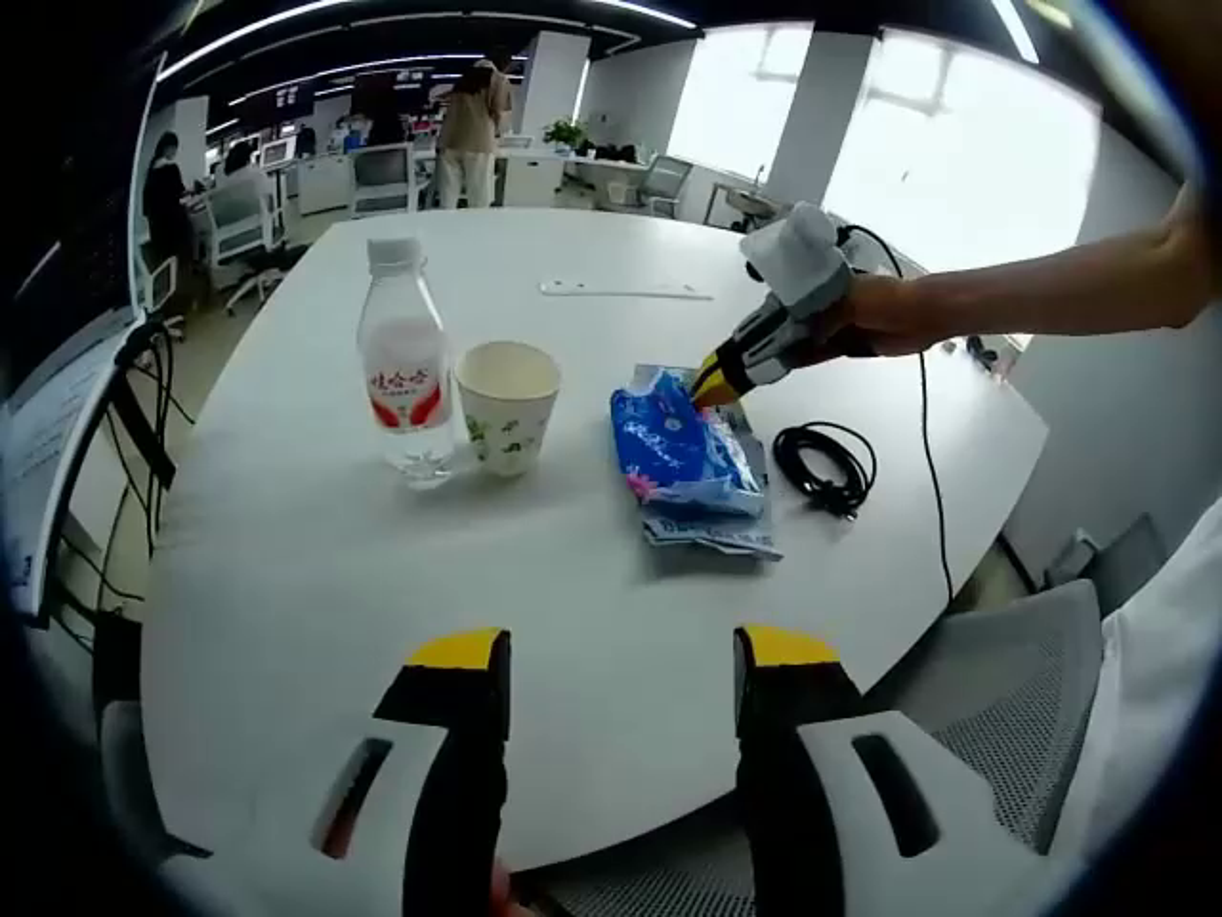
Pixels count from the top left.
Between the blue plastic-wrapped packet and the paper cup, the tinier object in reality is the paper cup.
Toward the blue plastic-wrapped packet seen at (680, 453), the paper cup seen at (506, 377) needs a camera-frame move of 128 mm to the right, 55 mm down and 37 mm forward.
